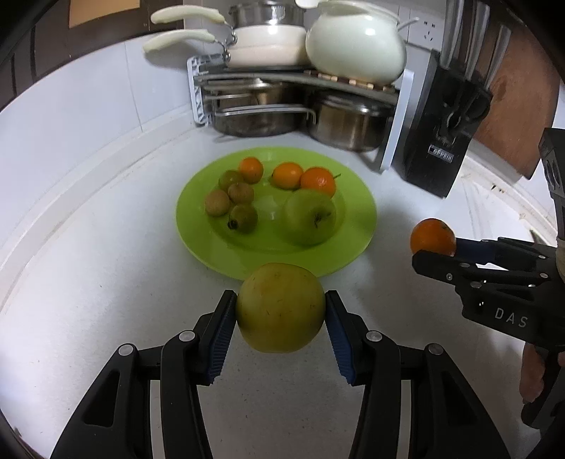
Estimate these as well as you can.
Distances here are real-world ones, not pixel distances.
straight-line distance point <160, 328> to point <314, 360>: 13 cm
point <113, 270> depth: 18 cm
point <160, 328> camera range: 15 cm
measured depth of point <324, 236>: 19 cm
Distance (point <406, 161>, point <113, 270>): 44 cm
measured depth of point <320, 406>: 12 cm
